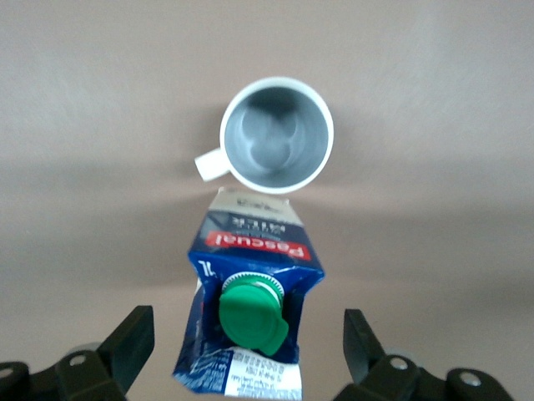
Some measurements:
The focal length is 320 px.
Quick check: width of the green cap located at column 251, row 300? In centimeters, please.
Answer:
3.0 cm.
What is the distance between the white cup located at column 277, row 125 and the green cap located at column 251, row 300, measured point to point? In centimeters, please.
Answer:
21.2 cm.
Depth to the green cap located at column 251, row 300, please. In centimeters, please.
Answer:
15.4 cm.
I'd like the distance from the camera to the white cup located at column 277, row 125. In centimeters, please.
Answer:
32.5 cm.
